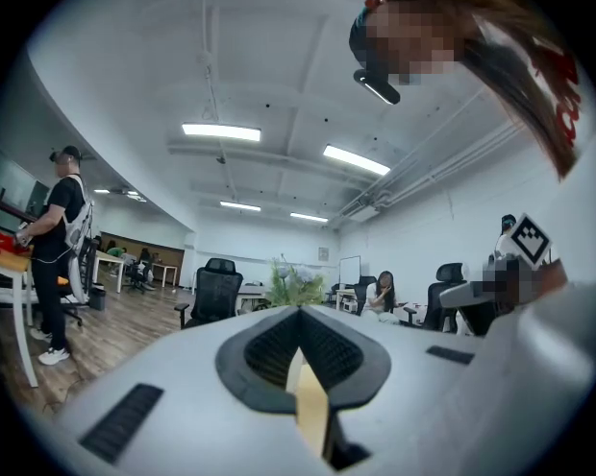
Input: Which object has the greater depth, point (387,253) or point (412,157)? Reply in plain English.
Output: It's point (387,253).
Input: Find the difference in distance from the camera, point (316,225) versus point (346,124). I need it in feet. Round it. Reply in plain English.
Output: Depth difference is 12 feet.
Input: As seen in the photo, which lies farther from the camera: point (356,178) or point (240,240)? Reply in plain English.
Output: Point (240,240) is deeper.
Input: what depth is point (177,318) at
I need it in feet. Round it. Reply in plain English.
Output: 6 feet or so.
